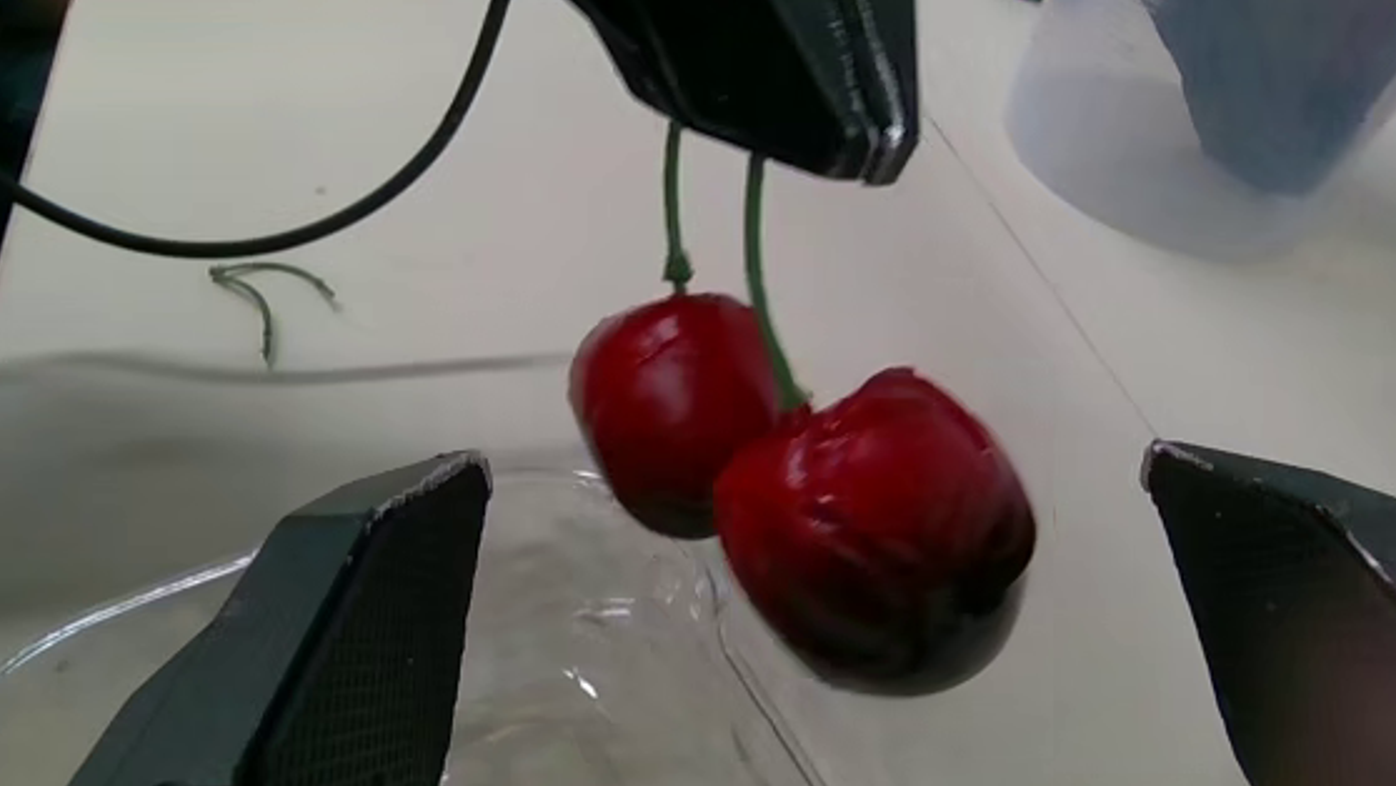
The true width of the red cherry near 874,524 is 2.5 centimeters.
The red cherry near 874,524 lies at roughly 7.9 centimeters from the camera.
